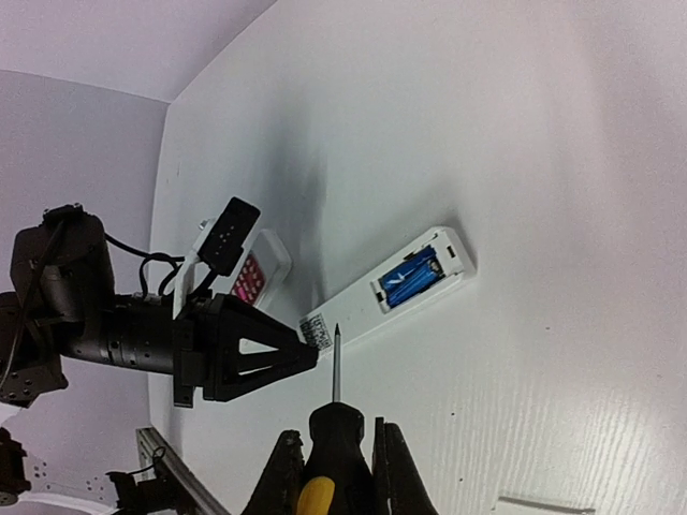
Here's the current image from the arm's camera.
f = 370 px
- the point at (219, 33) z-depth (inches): 20.3
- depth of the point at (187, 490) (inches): 19.5
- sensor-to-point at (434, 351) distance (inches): 8.8
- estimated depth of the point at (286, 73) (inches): 14.6
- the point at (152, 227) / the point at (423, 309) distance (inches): 25.5
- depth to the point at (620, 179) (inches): 5.7
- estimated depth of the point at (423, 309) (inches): 9.1
